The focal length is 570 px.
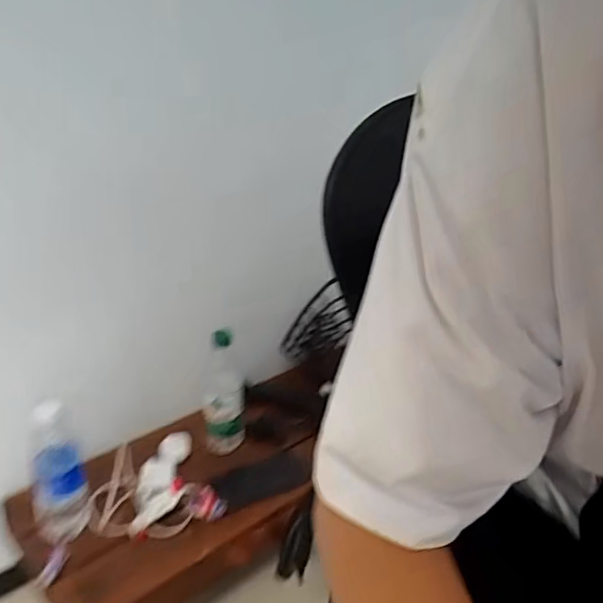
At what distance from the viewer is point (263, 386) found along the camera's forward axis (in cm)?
120.3

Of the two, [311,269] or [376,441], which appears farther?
[311,269]

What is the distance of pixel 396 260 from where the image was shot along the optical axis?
0.262m

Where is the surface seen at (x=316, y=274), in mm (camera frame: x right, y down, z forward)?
(31, -55, 1187)

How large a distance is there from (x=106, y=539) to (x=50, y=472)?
0.123 m

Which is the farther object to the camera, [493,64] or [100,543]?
[100,543]

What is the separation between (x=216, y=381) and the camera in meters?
0.942

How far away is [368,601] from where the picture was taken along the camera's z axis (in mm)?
275

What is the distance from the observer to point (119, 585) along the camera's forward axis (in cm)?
75.2

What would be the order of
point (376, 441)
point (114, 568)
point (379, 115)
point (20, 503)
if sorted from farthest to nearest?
point (20, 503) > point (114, 568) > point (379, 115) > point (376, 441)

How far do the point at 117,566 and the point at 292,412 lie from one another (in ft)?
1.344

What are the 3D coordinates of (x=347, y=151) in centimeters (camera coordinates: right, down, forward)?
(4.7, -15.3, 58.5)

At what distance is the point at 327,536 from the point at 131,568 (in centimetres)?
59.0

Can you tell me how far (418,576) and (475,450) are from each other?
0.076 m

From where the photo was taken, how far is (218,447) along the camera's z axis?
100.9 centimetres

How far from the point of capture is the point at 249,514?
0.873 meters

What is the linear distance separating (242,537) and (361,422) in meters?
0.646

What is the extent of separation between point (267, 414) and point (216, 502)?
0.236m

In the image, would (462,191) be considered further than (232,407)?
No

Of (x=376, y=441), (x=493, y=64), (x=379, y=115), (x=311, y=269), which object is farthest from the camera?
(x=311, y=269)

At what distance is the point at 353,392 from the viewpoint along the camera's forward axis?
0.277 meters

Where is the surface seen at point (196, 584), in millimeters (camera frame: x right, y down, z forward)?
(-147, 398, 809)

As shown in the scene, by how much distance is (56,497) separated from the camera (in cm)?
78.5
